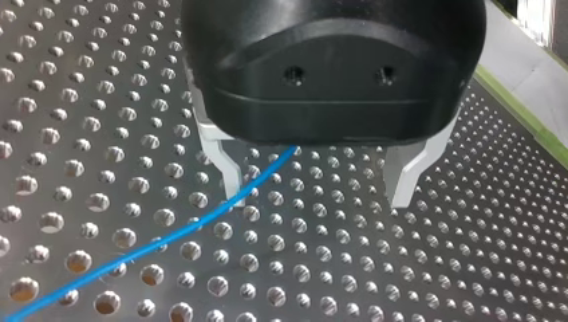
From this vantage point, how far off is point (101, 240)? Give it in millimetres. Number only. 168
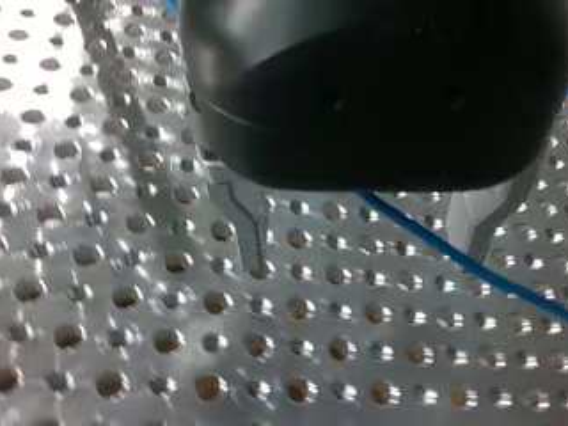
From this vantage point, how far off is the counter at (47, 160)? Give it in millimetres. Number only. 199
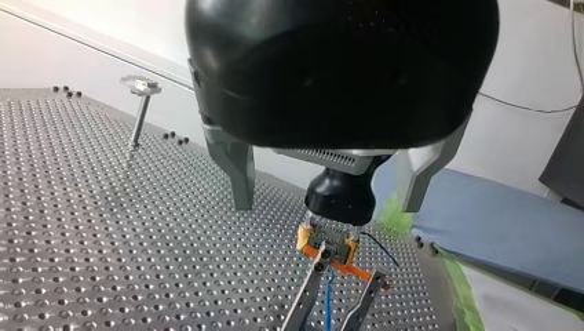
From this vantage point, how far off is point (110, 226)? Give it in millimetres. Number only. 444
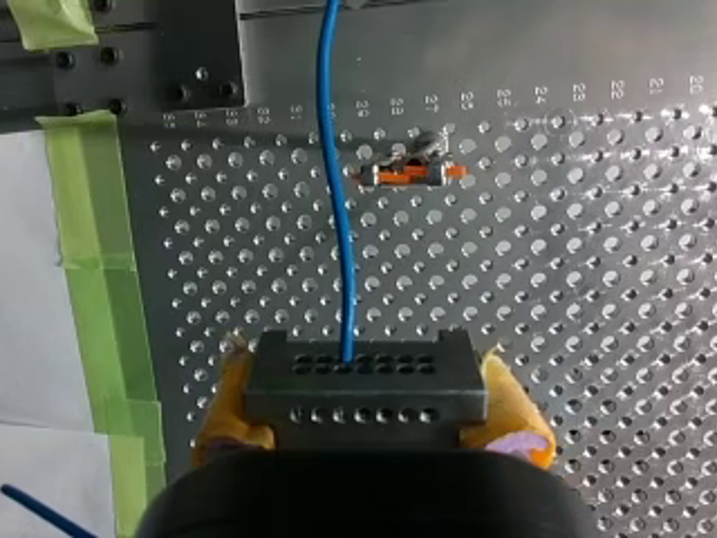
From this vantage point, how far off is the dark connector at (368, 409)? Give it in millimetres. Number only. 115
